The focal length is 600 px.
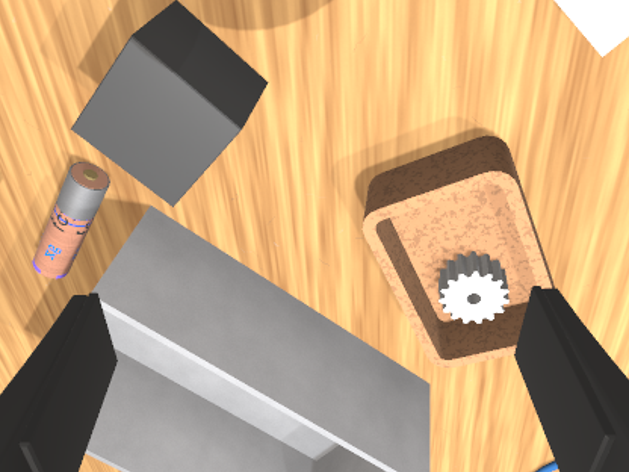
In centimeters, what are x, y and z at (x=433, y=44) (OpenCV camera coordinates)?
(4.4, -7.1, 22.9)

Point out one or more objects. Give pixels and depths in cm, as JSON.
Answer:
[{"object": "bin", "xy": [236, 431], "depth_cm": 36.0}, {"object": "gear", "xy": [474, 288], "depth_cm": 26.6}, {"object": "tray", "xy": [452, 235], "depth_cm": 27.0}, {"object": "block", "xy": [170, 103], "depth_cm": 20.7}, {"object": "battery", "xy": [70, 220], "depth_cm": 27.8}]

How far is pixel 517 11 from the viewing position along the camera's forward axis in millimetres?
218

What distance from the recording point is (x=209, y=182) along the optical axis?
0.277 m

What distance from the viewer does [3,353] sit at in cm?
37.0

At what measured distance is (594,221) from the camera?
260mm

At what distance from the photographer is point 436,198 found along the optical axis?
230 millimetres

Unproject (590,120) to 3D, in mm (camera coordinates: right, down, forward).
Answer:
(107, -44, 236)

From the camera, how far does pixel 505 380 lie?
12.61 inches

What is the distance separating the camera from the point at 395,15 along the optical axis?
8.86 inches

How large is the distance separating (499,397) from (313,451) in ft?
0.409

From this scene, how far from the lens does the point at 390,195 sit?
9.47 inches
